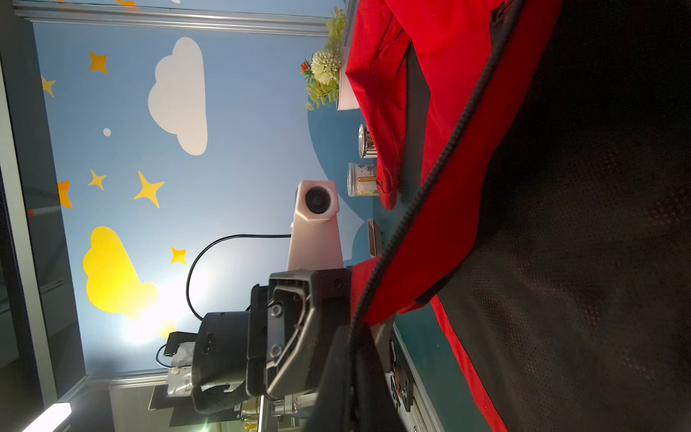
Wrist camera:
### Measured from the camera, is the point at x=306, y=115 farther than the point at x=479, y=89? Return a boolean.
true

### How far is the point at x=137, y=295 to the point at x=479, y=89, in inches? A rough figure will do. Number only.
42

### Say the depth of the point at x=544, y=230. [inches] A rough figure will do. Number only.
7

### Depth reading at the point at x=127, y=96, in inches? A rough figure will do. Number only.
28

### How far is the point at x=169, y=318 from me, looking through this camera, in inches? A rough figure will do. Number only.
31

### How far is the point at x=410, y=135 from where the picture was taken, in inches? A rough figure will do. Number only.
17

